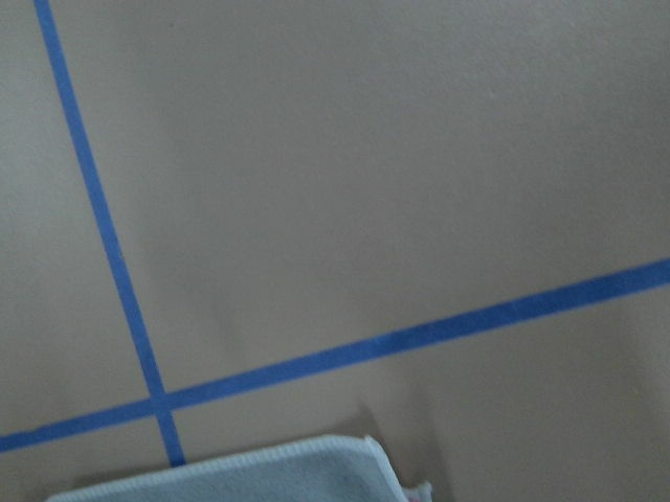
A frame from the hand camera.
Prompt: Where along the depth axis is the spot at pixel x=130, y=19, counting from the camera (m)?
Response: about 0.243m

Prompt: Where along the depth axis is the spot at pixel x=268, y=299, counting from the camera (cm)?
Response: about 23.0cm

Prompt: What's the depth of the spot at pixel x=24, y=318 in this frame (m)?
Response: about 0.276m

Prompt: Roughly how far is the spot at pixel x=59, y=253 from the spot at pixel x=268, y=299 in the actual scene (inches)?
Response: about 5.0in

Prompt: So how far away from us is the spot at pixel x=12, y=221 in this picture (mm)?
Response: about 274mm

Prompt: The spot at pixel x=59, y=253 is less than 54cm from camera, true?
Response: yes

